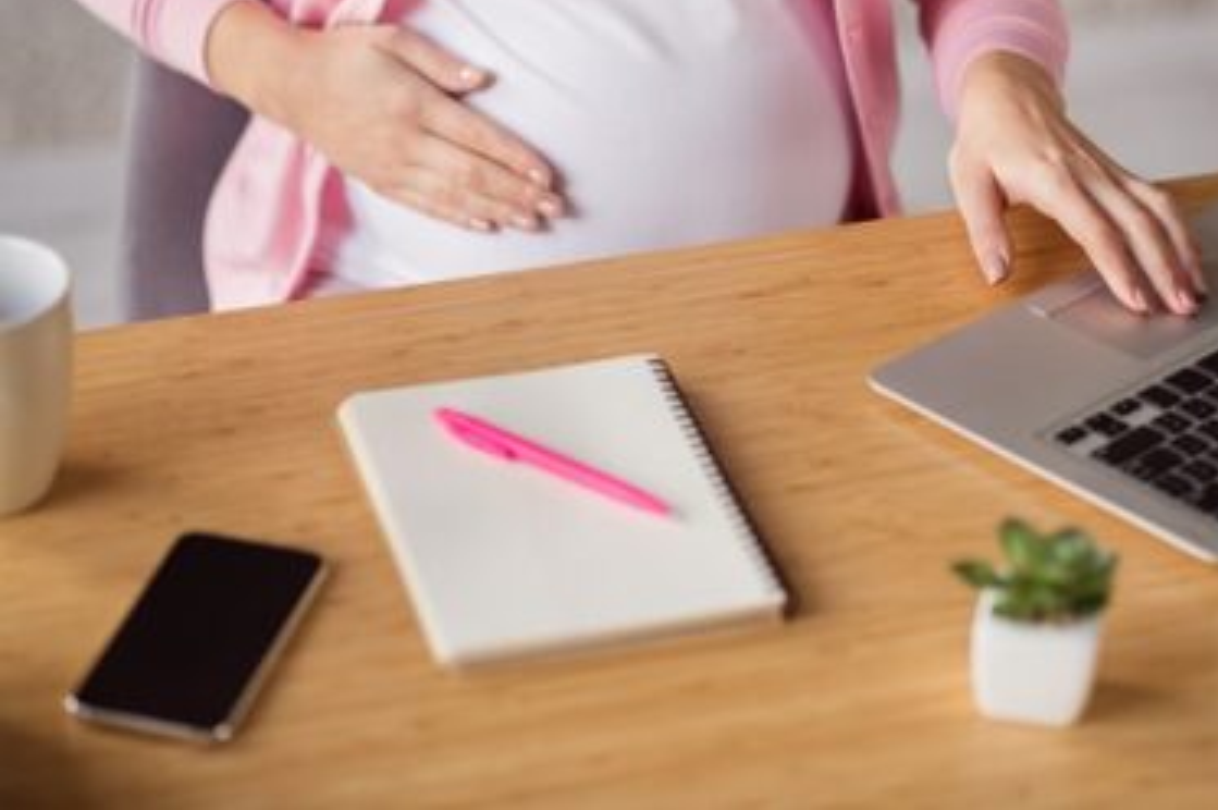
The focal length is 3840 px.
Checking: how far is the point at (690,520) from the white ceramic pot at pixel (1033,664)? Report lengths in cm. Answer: Approx. 19.5 cm.
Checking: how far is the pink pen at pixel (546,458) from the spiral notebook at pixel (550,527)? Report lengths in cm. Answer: Approx. 4.8 cm.
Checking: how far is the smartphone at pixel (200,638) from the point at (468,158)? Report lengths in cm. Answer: Approx. 51.7 cm.
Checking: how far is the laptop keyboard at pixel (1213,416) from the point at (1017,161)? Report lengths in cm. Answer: Approx. 23.6 cm.
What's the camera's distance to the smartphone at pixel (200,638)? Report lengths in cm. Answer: Approx. 165.1 cm.
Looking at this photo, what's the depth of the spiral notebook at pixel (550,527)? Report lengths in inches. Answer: Approx. 67.4 in.
